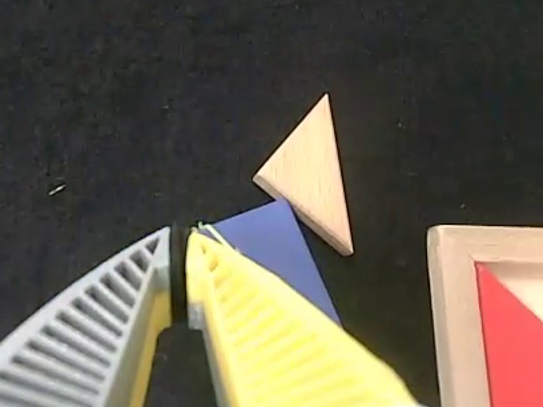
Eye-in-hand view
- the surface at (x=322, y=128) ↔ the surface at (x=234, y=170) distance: 2.9 centimetres
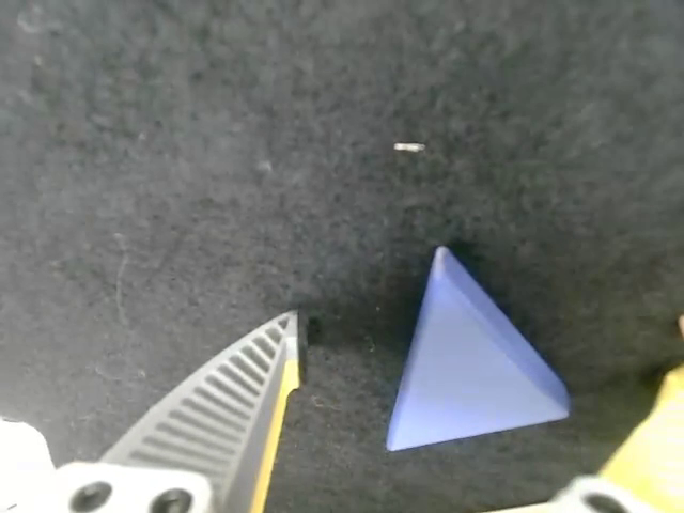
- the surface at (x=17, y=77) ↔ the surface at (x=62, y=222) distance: 3.5 centimetres
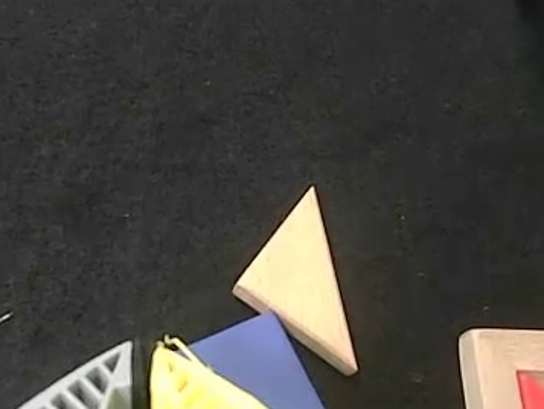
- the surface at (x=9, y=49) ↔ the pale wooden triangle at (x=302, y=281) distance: 10.6 centimetres
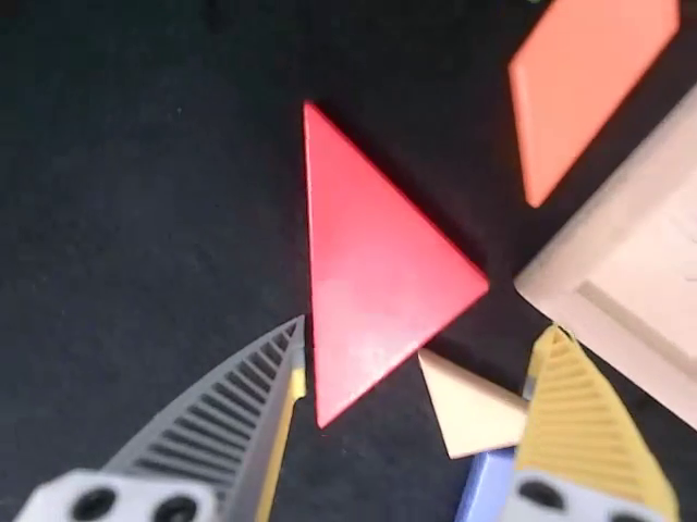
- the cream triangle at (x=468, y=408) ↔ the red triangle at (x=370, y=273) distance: 4.6 centimetres
